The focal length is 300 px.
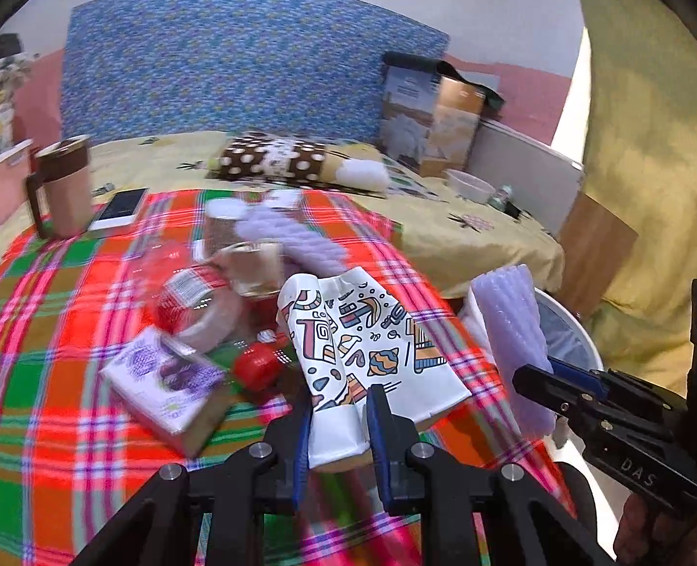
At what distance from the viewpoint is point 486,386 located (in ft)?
0.774

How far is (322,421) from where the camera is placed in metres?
0.096

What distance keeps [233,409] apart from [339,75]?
1.533m

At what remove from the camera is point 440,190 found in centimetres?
113.4

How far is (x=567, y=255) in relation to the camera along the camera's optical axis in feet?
3.136

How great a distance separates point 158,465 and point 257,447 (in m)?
0.118

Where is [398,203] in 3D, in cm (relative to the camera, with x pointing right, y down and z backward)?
(14.4, -23.3, -84.1)

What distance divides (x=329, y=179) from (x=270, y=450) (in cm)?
78.7

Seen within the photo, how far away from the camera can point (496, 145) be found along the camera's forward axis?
3.950 feet

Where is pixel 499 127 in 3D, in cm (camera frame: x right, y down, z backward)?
(72.2, -77.3, -117.2)

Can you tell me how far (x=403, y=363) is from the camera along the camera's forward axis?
13.0 centimetres

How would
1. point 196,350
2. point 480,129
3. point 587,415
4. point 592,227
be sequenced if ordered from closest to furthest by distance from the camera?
point 587,415, point 196,350, point 592,227, point 480,129

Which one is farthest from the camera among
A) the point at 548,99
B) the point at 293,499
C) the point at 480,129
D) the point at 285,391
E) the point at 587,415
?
the point at 480,129

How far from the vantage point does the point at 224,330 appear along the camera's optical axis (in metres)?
0.190

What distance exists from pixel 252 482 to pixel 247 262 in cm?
15.2

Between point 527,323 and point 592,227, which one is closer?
point 527,323

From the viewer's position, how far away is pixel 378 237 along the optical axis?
413 mm

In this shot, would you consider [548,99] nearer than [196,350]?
No

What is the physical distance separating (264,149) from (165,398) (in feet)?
2.485

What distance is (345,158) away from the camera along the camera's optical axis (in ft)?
2.625

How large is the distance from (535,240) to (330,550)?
1.112m

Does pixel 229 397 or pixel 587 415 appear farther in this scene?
pixel 229 397

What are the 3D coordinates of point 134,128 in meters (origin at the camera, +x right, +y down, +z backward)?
(-0.963, -0.749, -0.974)
